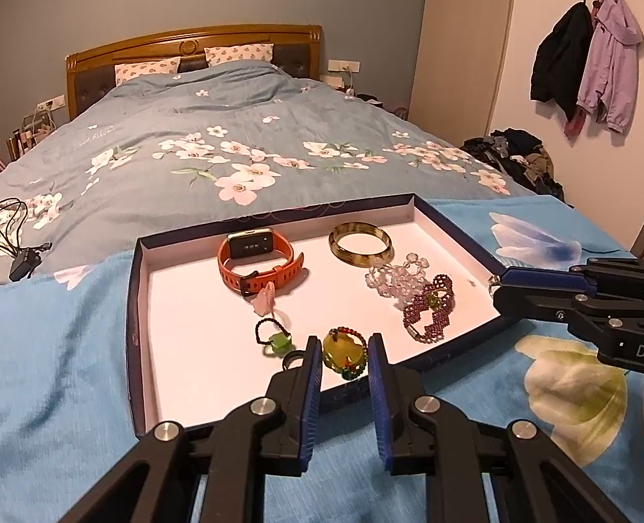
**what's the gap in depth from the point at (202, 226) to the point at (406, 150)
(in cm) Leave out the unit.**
60.1

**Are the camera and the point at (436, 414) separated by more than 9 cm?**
no

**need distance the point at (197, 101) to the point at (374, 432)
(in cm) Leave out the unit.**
144.1

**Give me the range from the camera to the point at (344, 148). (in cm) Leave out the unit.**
85.5

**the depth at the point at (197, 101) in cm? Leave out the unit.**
120.9

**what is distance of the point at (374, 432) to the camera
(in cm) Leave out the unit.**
16.8

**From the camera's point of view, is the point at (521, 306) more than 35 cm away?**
no

